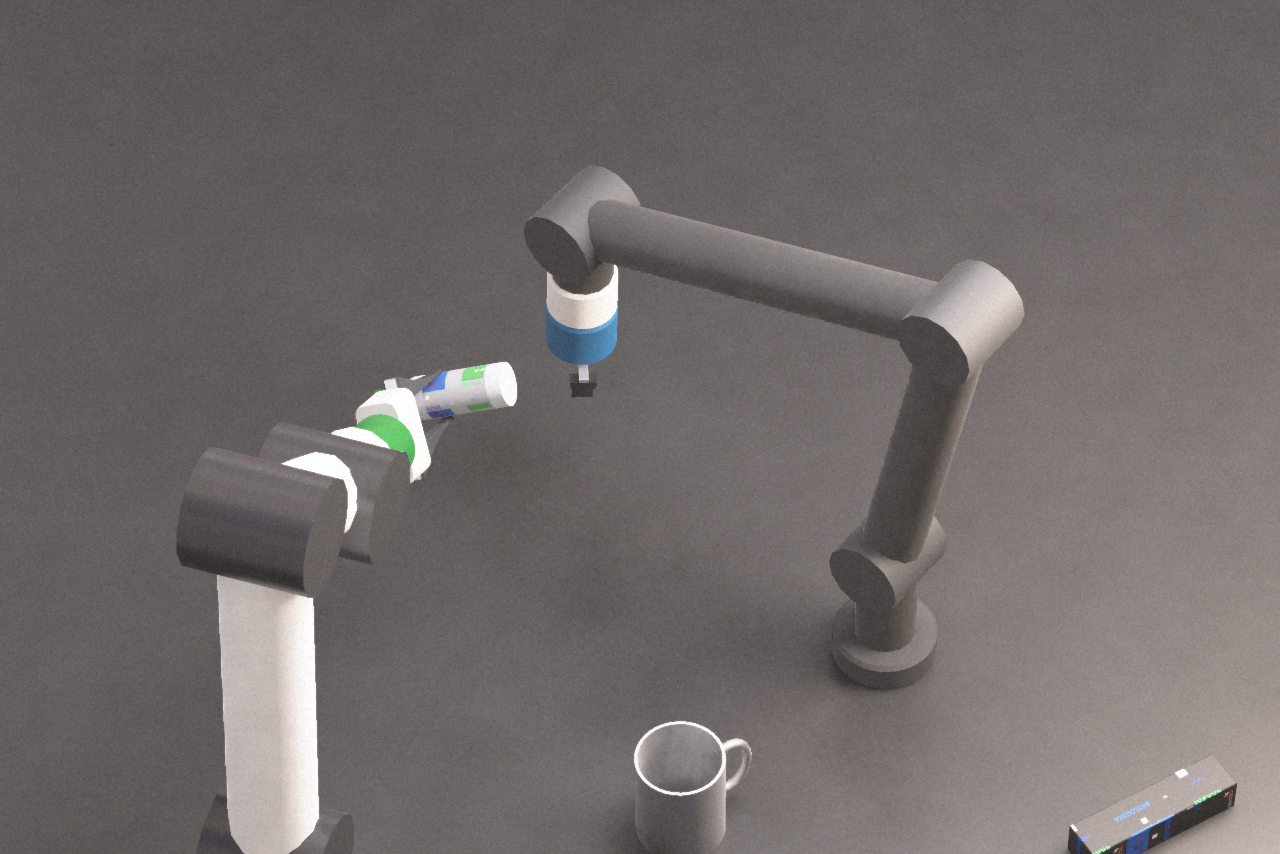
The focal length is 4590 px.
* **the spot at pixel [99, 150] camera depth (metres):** 5.13
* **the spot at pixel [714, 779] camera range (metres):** 4.42
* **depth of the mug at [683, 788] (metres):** 4.54
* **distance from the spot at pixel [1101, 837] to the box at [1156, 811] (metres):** 0.06
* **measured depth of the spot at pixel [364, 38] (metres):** 5.24
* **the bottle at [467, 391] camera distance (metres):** 4.45
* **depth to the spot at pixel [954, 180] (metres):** 5.08
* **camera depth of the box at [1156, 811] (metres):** 4.47
